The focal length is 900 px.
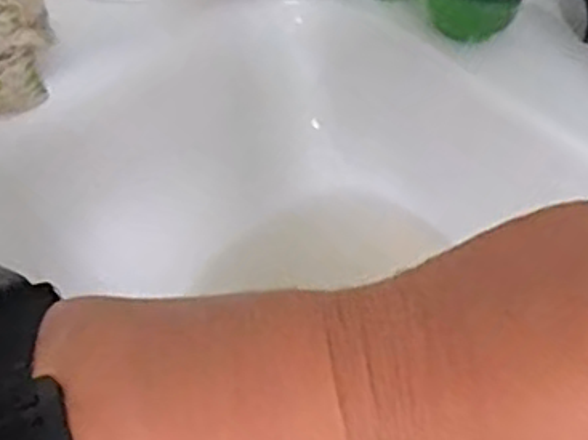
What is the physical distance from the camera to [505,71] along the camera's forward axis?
0.553 meters

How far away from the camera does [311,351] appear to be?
0.245 m

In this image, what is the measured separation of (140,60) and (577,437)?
13.43 inches

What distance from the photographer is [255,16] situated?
539 millimetres

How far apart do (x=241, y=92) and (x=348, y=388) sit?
1.044ft

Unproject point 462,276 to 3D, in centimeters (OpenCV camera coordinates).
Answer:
(4.4, 1.5, 25.6)

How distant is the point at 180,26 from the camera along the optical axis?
0.518 metres

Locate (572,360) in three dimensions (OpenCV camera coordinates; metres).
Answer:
(0.062, 0.032, 0.223)

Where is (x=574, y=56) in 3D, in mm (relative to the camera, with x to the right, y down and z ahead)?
(155, -94, 549)

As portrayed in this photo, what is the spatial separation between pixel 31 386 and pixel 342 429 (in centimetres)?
8.5

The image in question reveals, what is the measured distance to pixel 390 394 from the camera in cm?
23.6

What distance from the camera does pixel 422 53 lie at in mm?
554

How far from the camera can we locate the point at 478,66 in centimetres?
55.4

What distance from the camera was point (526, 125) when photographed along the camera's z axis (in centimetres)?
54.8

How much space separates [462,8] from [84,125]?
226 mm

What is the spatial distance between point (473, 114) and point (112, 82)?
0.694ft

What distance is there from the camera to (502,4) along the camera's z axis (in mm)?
536

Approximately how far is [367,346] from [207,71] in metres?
0.310
